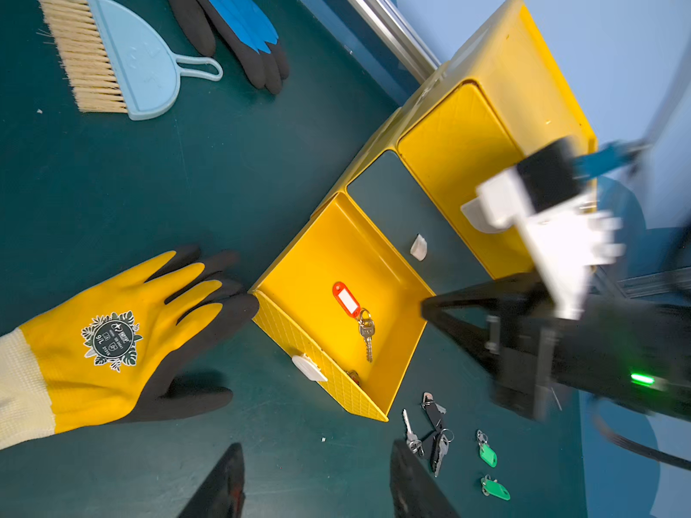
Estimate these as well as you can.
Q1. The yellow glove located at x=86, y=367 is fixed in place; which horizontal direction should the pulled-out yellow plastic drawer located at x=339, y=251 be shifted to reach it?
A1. Left.

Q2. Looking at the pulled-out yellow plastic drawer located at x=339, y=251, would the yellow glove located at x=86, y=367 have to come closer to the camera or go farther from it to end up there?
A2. Farther.

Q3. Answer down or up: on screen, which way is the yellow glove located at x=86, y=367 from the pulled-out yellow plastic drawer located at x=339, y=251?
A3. Down.

